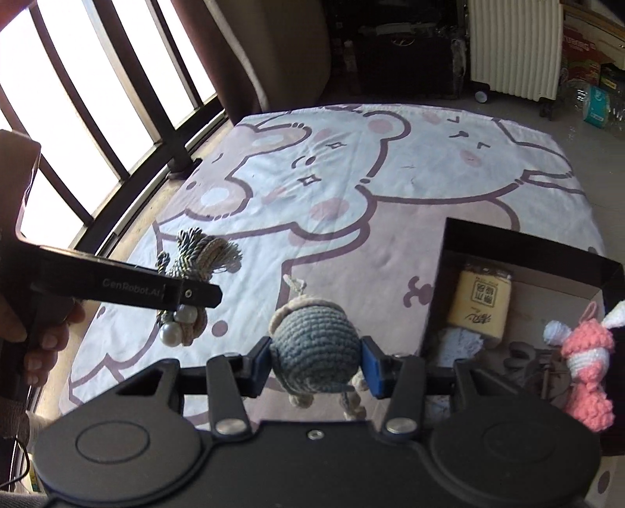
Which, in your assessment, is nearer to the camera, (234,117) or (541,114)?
(234,117)

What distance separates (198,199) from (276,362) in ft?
1.370

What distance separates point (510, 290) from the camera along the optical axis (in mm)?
219

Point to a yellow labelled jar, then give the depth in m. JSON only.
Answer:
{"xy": [481, 309], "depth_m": 0.216}

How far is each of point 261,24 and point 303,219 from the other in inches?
22.27

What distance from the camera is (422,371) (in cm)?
8.0

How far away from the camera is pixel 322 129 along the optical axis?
1.615 ft

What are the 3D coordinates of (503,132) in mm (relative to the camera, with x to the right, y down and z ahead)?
(327, -245, 394)

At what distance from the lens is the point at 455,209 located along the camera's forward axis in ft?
1.045

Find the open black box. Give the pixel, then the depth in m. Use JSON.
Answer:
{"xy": [520, 244], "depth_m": 0.211}

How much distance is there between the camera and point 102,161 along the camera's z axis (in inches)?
17.75

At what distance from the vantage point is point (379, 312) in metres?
0.267

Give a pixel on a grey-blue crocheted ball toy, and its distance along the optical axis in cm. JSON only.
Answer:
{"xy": [315, 352], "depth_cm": 11.8}

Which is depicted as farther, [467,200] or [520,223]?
[467,200]

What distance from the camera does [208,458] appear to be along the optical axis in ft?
0.148

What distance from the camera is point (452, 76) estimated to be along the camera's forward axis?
745 millimetres

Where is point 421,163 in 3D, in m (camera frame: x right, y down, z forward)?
(0.148, -0.155, 0.380)

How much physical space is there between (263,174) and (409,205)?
23.8 cm

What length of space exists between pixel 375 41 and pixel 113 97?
822mm

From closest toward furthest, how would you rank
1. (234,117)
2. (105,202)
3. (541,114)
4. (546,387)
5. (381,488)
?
(381,488) → (546,387) → (105,202) → (234,117) → (541,114)

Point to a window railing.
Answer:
[117, 164]
